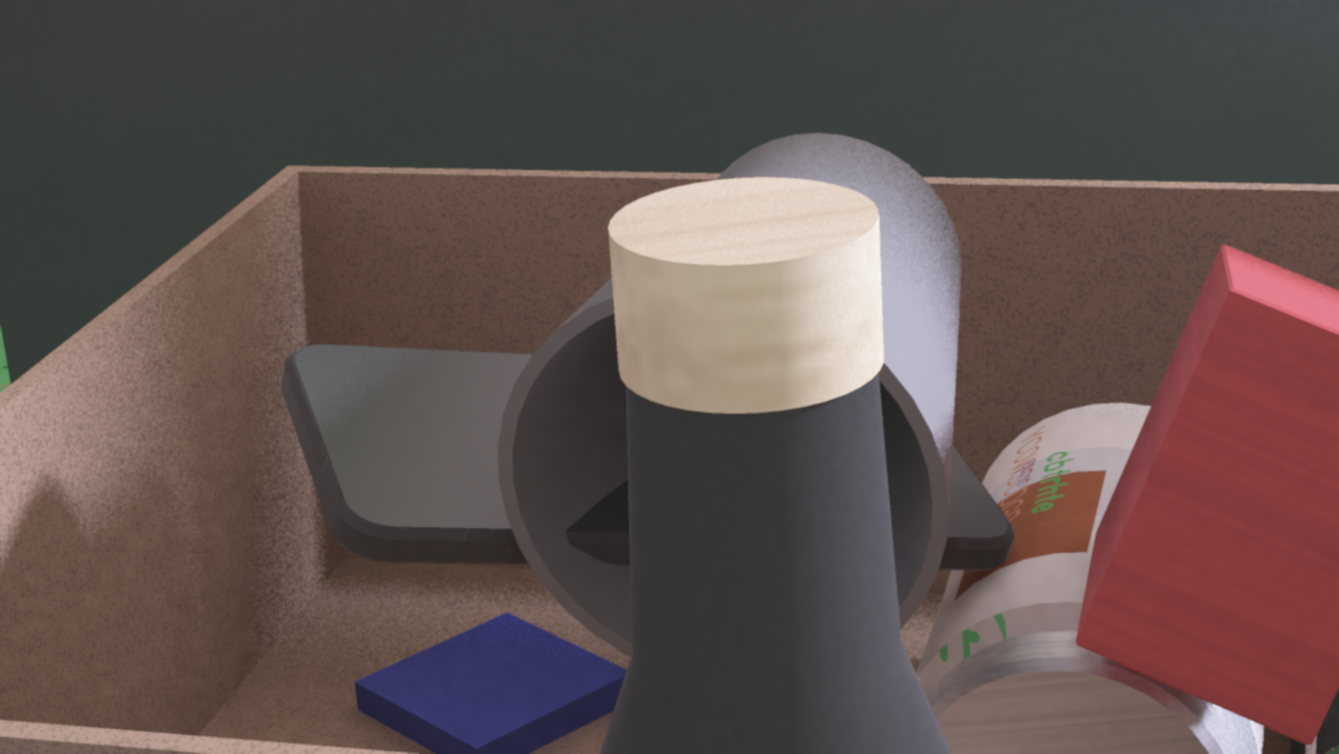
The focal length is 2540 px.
Quick check: how far is the tile @ [492, 690] from the point at [1246, 244]? roughly 22 cm
What's the additional depth of the tile @ [492, 690] compared with the point at [1224, 415]? I'd say 20 cm.
Which is the far one, the block @ [1233, 508] or the point at [412, 616]? The more distant is the point at [412, 616].
Which one is more distant from the lens: the point at [423, 59] or the point at [539, 745]? The point at [423, 59] is farther.
Can you measure the block @ [1233, 508] to the point at [423, 59]? Close to 68 cm.
Tell me how far it is between the point at [1152, 599] and the point at [539, 745]. Around 22 cm.
Please verify whether the lens is less than 60 cm from the point at [1152, 599]. (yes/no) yes
For this image, determine the depth of the point at [1246, 244]. Its depth is about 63 cm.
